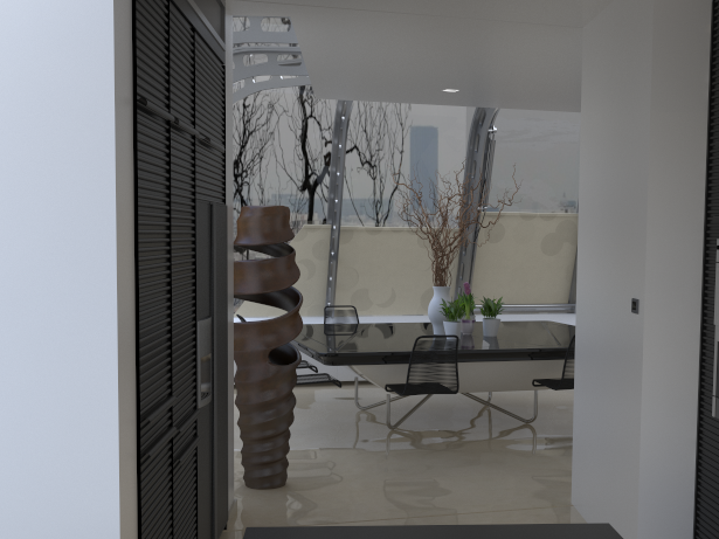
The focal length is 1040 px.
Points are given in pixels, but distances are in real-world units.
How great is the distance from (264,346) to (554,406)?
4317mm

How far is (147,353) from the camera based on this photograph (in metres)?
3.67

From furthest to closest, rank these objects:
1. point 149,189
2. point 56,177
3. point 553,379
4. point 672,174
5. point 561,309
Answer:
point 561,309
point 553,379
point 672,174
point 149,189
point 56,177

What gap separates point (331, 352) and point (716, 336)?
3719 millimetres

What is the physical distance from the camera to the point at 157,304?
3.87m

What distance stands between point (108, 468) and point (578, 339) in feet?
11.9

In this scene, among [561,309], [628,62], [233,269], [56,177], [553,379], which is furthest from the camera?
[561,309]

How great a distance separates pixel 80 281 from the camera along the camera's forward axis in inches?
128

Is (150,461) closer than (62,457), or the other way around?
(62,457)

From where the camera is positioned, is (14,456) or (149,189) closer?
(14,456)

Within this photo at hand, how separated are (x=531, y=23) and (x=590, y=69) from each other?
460mm

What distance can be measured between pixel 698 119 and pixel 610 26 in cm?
101

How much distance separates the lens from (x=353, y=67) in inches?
311

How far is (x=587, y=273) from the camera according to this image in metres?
5.99

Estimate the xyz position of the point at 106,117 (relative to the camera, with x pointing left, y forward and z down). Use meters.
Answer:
(0.76, 3.22, -0.46)

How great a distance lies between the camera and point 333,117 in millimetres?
11038

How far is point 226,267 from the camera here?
5.68 meters

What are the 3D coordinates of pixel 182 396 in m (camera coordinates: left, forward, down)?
(0.75, 4.42, 0.54)

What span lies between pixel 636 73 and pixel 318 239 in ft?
21.9

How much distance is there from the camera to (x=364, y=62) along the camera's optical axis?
7.67 meters

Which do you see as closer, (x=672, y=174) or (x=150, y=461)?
(x=150, y=461)

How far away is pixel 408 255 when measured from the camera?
38.4 ft

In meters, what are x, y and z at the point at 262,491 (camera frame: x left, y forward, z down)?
(0.62, 6.63, 1.42)
